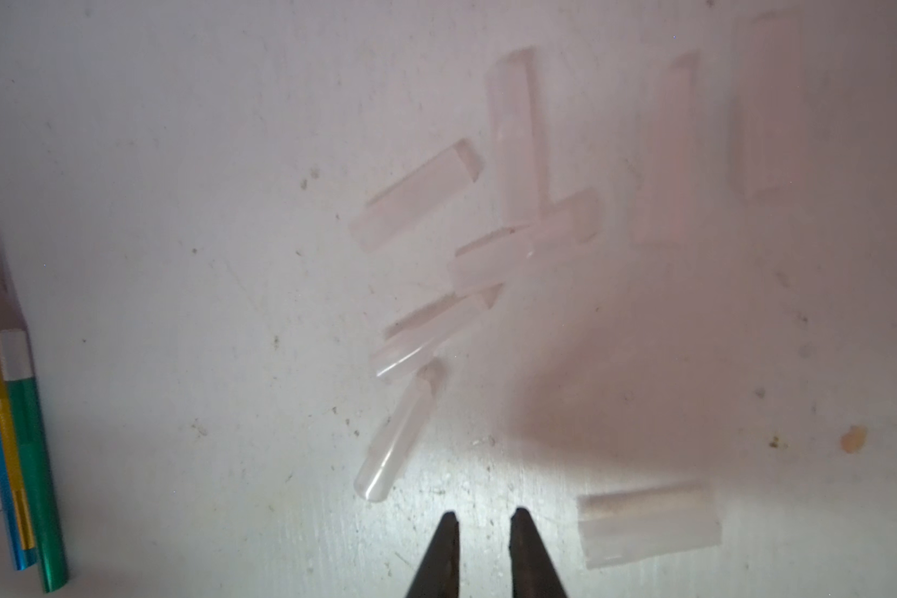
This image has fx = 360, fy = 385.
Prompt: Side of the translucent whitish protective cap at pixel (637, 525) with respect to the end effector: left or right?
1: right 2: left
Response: 1: right

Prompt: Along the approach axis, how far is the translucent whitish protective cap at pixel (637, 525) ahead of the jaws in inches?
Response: 0.7 inches.

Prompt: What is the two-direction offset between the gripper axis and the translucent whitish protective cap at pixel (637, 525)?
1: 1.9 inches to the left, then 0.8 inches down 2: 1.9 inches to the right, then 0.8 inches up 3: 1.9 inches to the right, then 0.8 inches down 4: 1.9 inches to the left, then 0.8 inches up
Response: 3: 1.9 inches to the right, then 0.8 inches down

